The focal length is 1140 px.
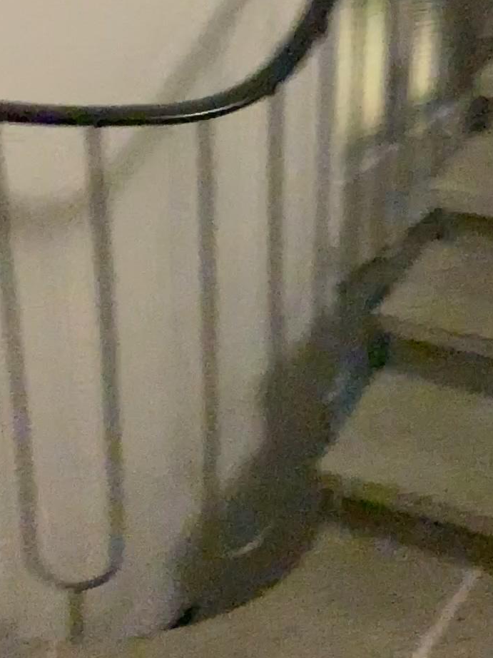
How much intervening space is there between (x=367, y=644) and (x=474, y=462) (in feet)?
1.29

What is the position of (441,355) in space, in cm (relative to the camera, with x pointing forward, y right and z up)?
(238, 41, -6)

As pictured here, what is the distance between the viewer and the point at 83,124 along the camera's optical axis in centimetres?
167

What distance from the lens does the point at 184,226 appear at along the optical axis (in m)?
2.28

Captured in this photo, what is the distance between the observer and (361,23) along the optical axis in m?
2.58

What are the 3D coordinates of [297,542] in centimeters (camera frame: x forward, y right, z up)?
(299, 13, -55)

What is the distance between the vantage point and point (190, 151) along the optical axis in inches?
87.5

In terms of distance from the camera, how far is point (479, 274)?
2361mm

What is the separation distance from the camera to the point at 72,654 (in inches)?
76.2

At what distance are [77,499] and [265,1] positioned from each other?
1.05 m

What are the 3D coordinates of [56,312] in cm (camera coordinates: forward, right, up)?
(199, -32, 3)

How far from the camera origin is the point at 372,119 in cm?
264

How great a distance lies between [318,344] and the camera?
285cm

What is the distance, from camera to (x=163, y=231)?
7.29ft
